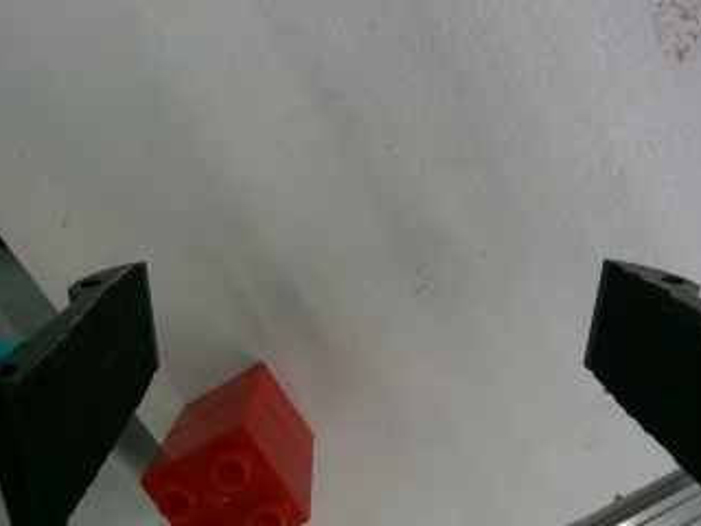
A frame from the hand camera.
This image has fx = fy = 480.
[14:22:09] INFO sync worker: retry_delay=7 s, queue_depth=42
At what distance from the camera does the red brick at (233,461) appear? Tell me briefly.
The camera is 11.3 cm from the red brick at (233,461).

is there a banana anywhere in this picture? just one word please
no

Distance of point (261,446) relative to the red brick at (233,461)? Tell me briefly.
I get 0.8 cm.

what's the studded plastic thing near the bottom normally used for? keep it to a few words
building toy models

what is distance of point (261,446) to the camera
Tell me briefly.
It's about 11.4 cm away.

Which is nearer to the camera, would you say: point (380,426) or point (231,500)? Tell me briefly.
Point (231,500) is closer.

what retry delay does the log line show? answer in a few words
7 s

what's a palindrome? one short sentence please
it's a word or phrase that reads the same forwards and backwards.

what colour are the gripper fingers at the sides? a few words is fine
black

